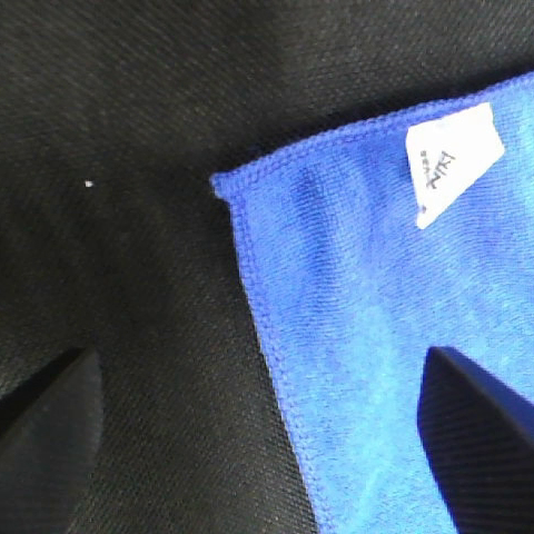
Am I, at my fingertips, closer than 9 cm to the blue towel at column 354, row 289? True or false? true
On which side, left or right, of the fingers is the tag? right
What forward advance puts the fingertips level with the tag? 5.4 cm
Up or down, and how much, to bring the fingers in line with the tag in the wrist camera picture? up: 4.2 cm
